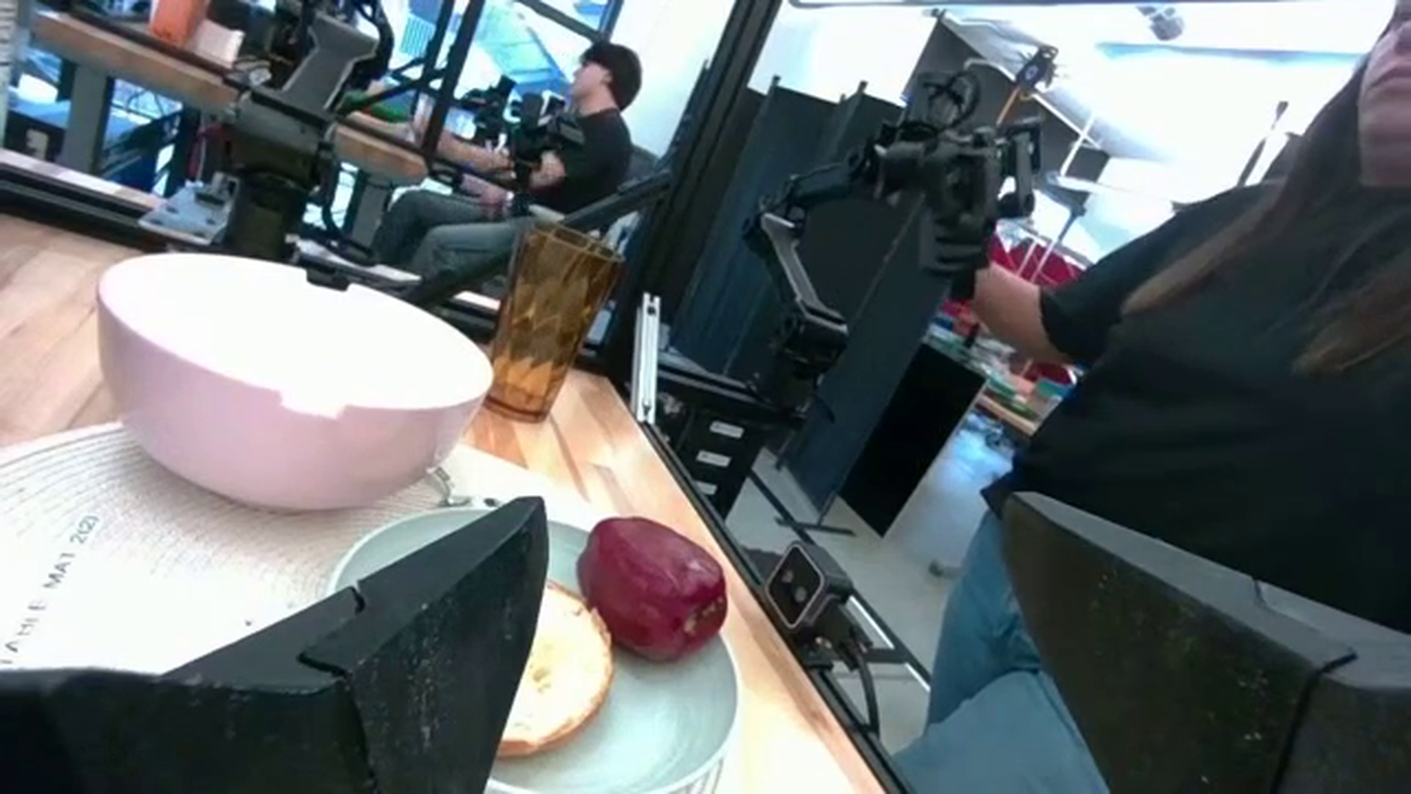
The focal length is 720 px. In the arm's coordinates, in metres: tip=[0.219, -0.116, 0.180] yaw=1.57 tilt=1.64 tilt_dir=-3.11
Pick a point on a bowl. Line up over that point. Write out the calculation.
Bowl: at (305, 440)
Spot straight below the gripper: below the image
Error right in the image: about -0.152 m
Error up in the image: about 0.197 m
Image right, in the arm's axes = (cos(yaw), sin(yaw)) = (cos(1.57), sin(1.57)) = (0.001, 1.000)
Image up, in the arm's axes = (-sin(yaw), cos(yaw)) = (-1.000, 0.001)
Move = error right * image right + error up * image up = -0.152 * (0.001, 1.000) + 0.197 * (-1.000, 0.001) = (-0.197, -0.152) m
New position = tip + move = (0.219, -0.116) + (-0.197, -0.152) = (0.022, -0.268) m
Distance to move = sqrt((-0.197)^2 + (-0.152)^2) = 0.249 m
Lined up before moving (within 0.02 m)? 0.249 >= 0.02, so no
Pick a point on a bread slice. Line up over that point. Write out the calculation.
Bread slice: at (565, 682)
Spot straight below the gripper: below the image
Error right in the image: about -0.006 m
Error up in the image: about 0.160 m
Image right, in the arm's axes = (cos(yaw), sin(yaw)) = (cos(1.57), sin(1.57)) = (0.001, 1.000)
Image up, in the arm's axes = (-sin(yaw), cos(yaw)) = (-1.000, 0.001)
Move = error right * image right + error up * image up = -0.006 * (0.001, 1.000) + 0.160 * (-1.000, 0.001) = (-0.160, -0.006) m
New position = tip + move = (0.219, -0.116) + (-0.160, -0.006) = (0.059, -0.122) m
Distance to move = sqrt((-0.160)^2 + (-0.006)^2) = 0.160 m
Lined up before moving (within 0.02 m)? 0.160 >= 0.02, so no
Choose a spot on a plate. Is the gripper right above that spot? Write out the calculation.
Plate: at (649, 748)
Spot straight below the gripper: below the image
Error right in the image: about 0.042 m
Error up in the image: about 0.165 m
Image right, in the arm's axes = (cos(yaw), sin(yaw)) = (cos(1.57), sin(1.57)) = (0.001, 1.000)
Image up, in the arm's axes = (-sin(yaw), cos(yaw)) = (-1.000, 0.001)
Move = error right * image right + error up * image up = 0.042 * (0.001, 1.000) + 0.165 * (-1.000, 0.001) = (-0.165, 0.042) m
New position = tip + move = (0.219, -0.116) + (-0.165, 0.042) = (0.054, -0.074) m
Distance to move = sqrt((-0.165)^2 + 0.042^2) = 0.170 m
Lined up (within 0.02 m)? 0.170 >= 0.02, so no
